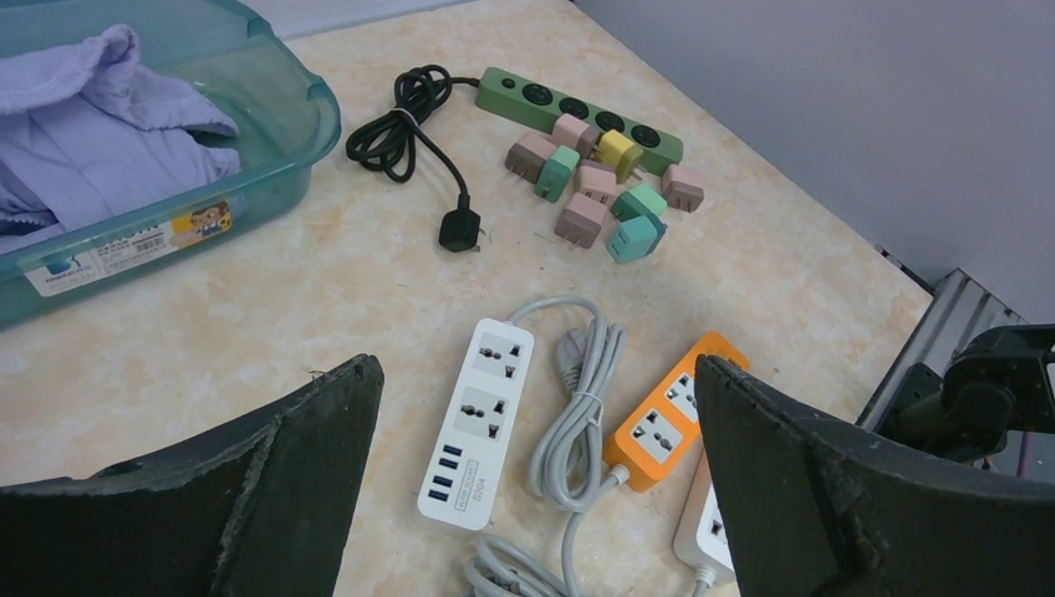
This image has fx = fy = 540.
[request] If the arm drove the camera straight at either of the yellow plug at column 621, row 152 or the socket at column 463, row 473 at the same speed, which would leave more time to stop before impact?
[reply] the yellow plug
[request] If the only one of the socket and the yellow plug left unmoved is the one nearest the lens, is the socket left unmoved?
[reply] yes
